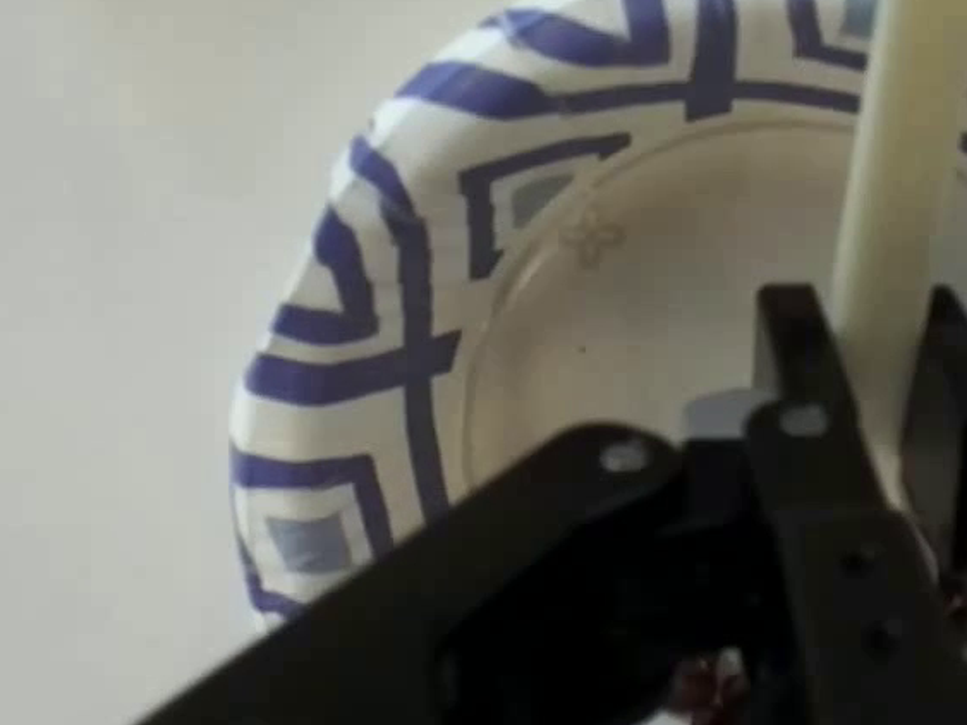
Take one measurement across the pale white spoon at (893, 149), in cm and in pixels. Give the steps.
Physical size ≈ 1.2 cm
Opposite edges: (854, 143), (956, 161)
Apparent size = √((956 - 854)² + (161 - 143)²) = 104 px
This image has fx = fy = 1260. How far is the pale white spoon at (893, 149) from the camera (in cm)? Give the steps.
Distance = focal length × physical size / apparent size = 1260 × 1.2 / 104 = 14.5 cm
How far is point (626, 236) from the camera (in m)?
0.19
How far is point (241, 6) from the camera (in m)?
0.19
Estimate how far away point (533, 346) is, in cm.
19.2
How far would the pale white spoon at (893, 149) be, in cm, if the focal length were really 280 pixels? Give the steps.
Distance = focal length × physical size / apparent size = 280 × 1.2 / 104 = 3.2 cm
